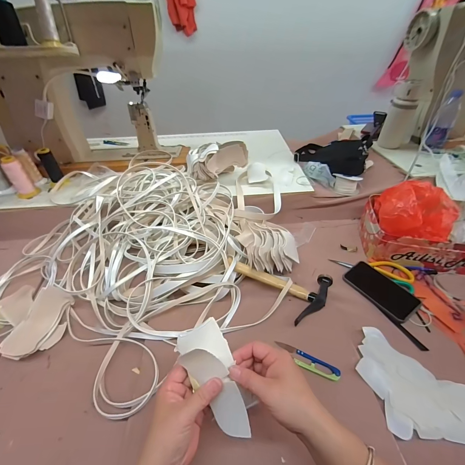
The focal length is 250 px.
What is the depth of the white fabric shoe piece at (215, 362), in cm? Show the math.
Opposite edges: (190, 330), (249, 438)
True size parallel to the image plane ≈ 15.4 cm
Apparent size = sqrt((249 - 190)^2 + (438 - 330)^2) = 123 px
Depth = focal length * true size / apparent size = 250 * 15.4 / 123 = 31.3 cm
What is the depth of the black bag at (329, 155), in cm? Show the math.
Opposite edges: (294, 158), (371, 146)
True size parallel to the image plane ≈ 27.8 cm
Apparent size = sqrt((371 - 294)^2 + (158 - 146)^2) = 78 px
Depth = focal length * true size / apparent size = 250 * 27.8 / 78 = 89.1 cm
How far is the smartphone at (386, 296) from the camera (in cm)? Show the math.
Opposite edges: (349, 269), (413, 313)
True size parallel to the image plane ≈ 18.5 cm
Apparent size = sqrt((413 - 349)^2 + (313 - 269)^2) = 78 px
Depth = focal length * true size / apparent size = 250 * 18.5 / 78 = 59.3 cm
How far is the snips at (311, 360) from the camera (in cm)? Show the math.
Opposite edges: (274, 342), (340, 374)
True size parallel to the image plane ≈ 13.5 cm
Apparent size = sqrt((340 - 274)^2 + (374 - 342)^2) = 73 px
Depth = focal length * true size / apparent size = 250 * 13.5 / 73 = 46.2 cm
